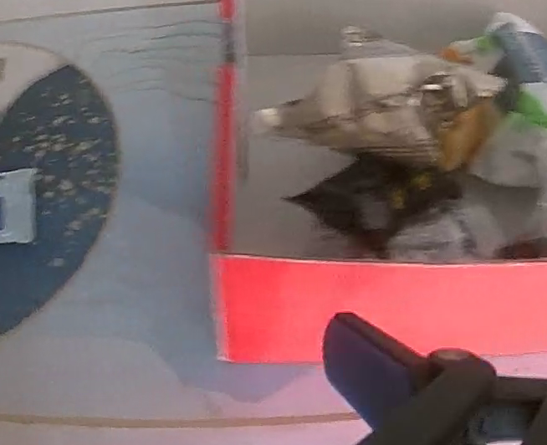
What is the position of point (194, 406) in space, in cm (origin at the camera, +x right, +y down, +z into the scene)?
(-3.4, 8.6, 28.1)

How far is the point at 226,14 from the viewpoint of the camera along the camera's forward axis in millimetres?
263

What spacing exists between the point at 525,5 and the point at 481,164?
0.423 feet

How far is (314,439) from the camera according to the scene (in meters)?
0.274

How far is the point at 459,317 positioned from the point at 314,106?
0.117m

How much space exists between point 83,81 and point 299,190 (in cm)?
16.2

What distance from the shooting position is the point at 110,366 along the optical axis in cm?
28.9

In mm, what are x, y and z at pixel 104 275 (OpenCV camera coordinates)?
(-87, 28, 315)

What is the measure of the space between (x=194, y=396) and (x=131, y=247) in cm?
8.9

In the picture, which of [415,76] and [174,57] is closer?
[415,76]

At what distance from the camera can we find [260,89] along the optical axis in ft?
1.247

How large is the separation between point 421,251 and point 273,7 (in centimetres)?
17.0

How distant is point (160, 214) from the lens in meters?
0.335

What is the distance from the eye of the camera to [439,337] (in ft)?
0.863

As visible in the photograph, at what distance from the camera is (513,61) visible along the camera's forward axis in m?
0.301

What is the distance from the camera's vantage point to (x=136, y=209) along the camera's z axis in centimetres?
33.6

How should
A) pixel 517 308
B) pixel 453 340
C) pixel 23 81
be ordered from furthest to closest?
pixel 23 81 → pixel 453 340 → pixel 517 308

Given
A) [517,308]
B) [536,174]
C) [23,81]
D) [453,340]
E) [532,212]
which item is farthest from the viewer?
[23,81]

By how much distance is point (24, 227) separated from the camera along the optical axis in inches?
12.35

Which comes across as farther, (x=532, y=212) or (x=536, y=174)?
(x=532, y=212)

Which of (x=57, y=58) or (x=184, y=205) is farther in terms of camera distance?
(x=57, y=58)

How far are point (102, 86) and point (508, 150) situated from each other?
0.250 meters

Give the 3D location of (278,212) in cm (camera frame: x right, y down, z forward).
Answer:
(0.3, -0.6, 33.3)
